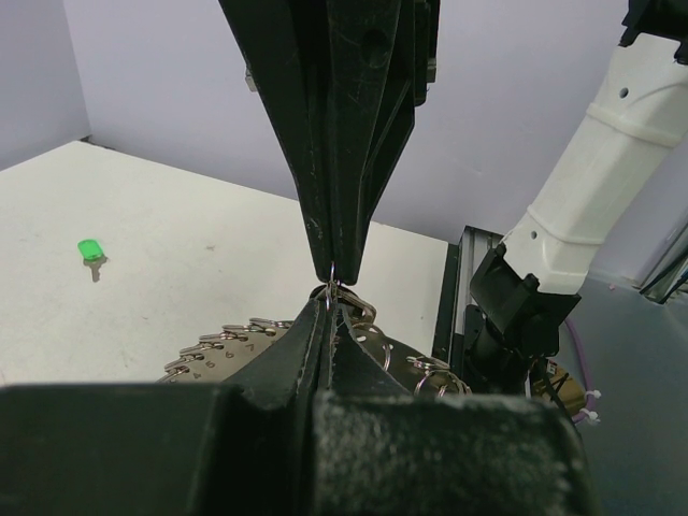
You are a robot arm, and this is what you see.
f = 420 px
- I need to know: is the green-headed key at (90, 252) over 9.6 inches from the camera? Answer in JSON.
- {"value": true}
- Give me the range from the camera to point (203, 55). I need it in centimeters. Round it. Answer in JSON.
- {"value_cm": 68}
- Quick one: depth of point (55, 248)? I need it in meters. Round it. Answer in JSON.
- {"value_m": 0.53}
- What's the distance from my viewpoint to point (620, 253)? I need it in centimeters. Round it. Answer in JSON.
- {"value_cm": 65}
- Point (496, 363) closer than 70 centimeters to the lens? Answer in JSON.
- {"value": true}
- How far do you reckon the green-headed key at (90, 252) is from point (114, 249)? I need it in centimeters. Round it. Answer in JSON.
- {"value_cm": 3}
